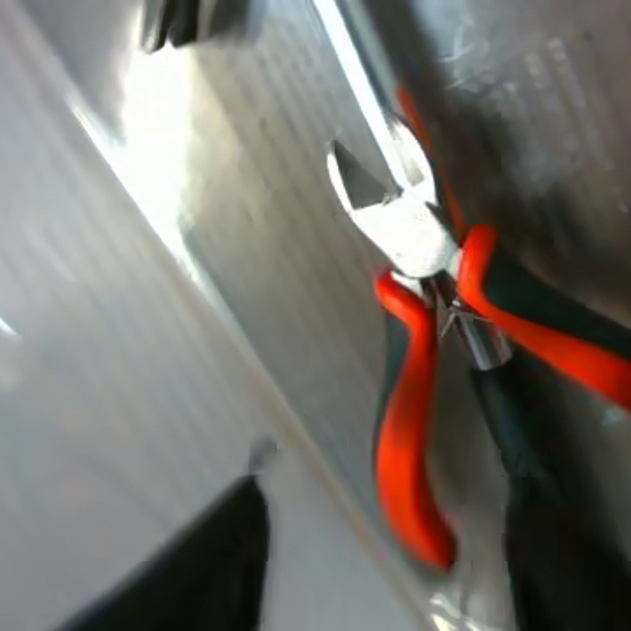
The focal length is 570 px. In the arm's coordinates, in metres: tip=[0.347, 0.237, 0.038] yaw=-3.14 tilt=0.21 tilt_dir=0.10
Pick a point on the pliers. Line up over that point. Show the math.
Pliers: pixel (512, 312)
Going straight down, the gripper lands at: (417, 402)
Offset right in the picture ~ 0.018 m
Offset up in the picture ~ 0.027 m
Picture right, in the arm's axes = (cos(yaw), sin(yaw)) = (cos(-3.14), sin(-3.14)) = (-1.000, -0.002)
Picture up, in the arm's axes = (-sin(yaw), cos(yaw)) = (0.002, -1.000)
Move = offset right * picture right + offset up * picture up = 0.018 * (-1.000, -0.002) + 0.027 * (0.002, -1.000) = (-0.018, -0.027) m
Goal = tip + move = (0.347, 0.237) + (-0.018, -0.027) = (0.329, 0.210) m
Length of the move = sqrt((-0.018)**2 + (-0.027)**2) = 0.032 m
Already lined up (within 0.02 m)? 0.032 >= 0.02, so no
